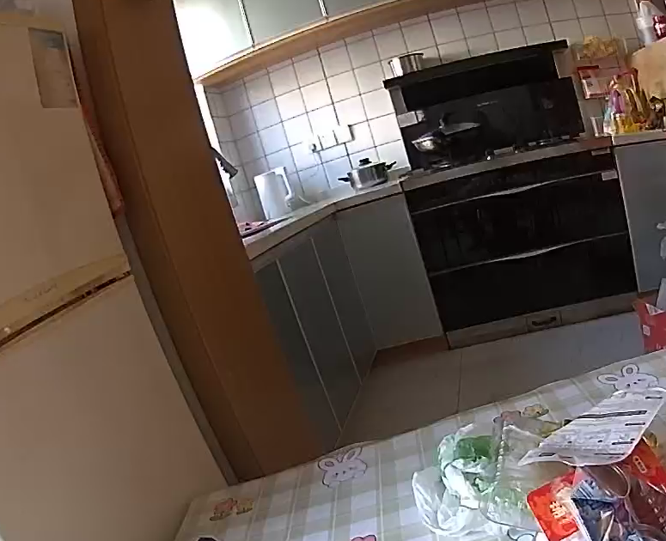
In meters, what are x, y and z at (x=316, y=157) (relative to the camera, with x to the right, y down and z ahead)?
(-0.106, -0.632, 2.922)

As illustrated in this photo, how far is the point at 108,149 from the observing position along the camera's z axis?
3.063 feet

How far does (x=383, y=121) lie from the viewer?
279.4cm

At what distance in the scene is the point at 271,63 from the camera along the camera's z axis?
9.210 ft

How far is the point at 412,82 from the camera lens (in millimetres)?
2569

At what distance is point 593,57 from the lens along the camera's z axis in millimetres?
2340

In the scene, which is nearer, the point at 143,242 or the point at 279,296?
the point at 143,242

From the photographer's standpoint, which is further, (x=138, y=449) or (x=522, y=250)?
(x=522, y=250)

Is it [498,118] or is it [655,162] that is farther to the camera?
[498,118]

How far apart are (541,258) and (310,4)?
1.67m

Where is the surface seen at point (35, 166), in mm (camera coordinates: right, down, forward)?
(-478, -189, 742)

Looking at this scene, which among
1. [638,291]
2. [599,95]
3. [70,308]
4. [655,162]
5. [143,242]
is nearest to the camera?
[70,308]

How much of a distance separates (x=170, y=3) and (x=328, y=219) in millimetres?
1263

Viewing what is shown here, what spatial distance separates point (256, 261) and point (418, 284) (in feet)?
3.43

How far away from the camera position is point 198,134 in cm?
117.0

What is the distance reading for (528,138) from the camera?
97.98 inches

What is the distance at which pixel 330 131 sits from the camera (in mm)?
2876

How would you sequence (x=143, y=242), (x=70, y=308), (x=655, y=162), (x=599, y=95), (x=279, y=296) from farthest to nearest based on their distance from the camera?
(x=599, y=95), (x=655, y=162), (x=279, y=296), (x=143, y=242), (x=70, y=308)

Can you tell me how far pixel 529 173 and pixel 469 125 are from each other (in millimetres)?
389

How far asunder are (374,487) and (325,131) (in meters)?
2.45

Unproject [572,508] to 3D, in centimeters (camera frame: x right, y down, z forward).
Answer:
(18.9, 18.7, 35.9)

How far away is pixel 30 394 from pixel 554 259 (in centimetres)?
210.4

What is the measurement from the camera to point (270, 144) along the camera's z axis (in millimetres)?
2968
